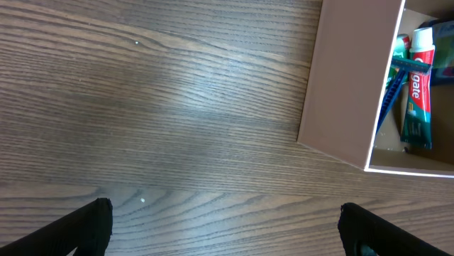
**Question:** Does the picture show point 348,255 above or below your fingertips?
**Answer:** Below.

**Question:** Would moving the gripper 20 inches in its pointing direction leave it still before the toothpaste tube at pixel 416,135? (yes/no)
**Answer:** No.

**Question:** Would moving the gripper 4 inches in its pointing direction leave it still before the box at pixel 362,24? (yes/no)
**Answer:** Yes.

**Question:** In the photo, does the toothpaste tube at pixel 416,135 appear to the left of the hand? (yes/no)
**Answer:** No.

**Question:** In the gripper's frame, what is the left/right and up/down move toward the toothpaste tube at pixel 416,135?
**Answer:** 9.5 inches to the right / 2.5 inches down.

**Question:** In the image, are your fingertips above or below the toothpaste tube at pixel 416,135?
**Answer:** Below.

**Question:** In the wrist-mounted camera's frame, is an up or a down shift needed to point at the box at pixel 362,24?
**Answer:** Up.

